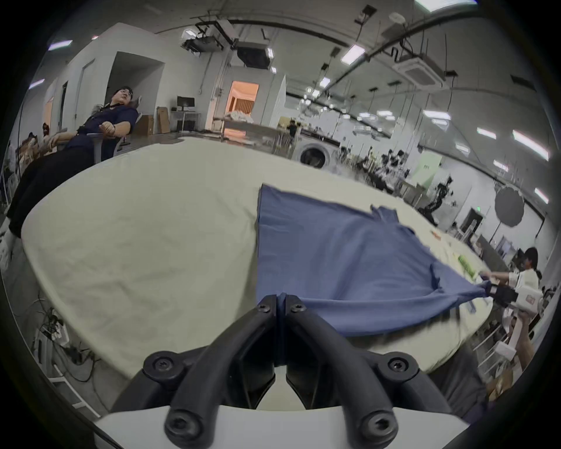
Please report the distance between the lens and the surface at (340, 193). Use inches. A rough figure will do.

Approximately 26 in.

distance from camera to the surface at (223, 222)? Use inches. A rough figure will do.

Approximately 11 in.

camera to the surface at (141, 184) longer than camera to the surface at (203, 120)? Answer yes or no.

No.

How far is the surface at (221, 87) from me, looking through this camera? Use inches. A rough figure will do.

Approximately 192 in.

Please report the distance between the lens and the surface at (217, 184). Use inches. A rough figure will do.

Approximately 15 in.

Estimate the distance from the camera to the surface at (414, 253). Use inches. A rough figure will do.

Approximately 17 in.

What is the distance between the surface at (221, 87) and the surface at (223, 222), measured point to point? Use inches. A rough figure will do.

Approximately 297 in.

